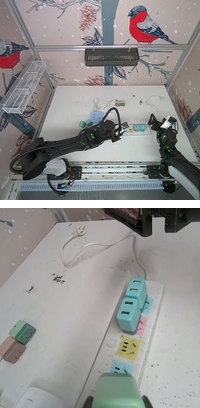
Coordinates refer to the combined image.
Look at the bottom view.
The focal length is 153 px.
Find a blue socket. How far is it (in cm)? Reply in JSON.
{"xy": [121, 368], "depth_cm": 24.0}
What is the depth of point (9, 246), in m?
0.553
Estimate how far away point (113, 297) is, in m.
0.361
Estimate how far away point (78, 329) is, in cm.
33.9
